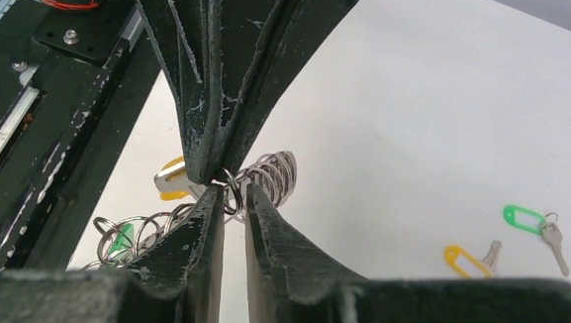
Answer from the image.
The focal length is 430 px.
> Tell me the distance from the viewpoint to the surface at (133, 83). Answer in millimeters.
400 mm.
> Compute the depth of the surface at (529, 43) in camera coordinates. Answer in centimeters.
60.9 cm.
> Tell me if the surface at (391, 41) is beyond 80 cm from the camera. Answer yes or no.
No.
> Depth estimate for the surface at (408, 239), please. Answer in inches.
16.2 in.
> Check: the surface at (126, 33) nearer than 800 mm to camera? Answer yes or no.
Yes.
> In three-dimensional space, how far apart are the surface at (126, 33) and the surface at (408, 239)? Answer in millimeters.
339 mm.
